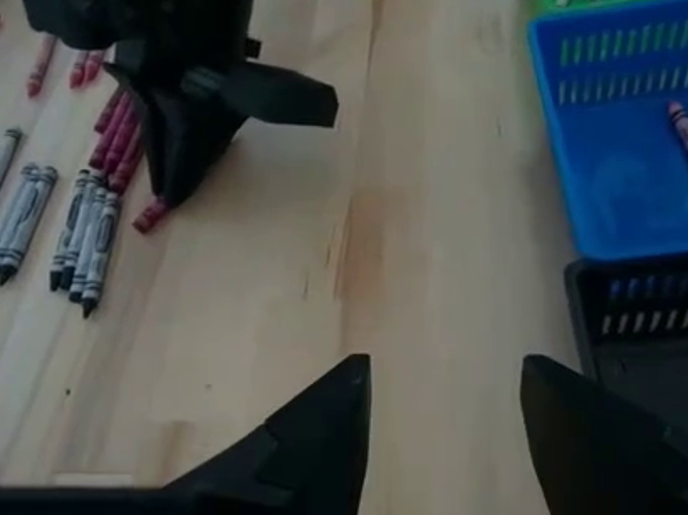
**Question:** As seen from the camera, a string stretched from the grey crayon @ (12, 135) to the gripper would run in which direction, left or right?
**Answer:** right

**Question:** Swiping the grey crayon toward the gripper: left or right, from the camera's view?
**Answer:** right

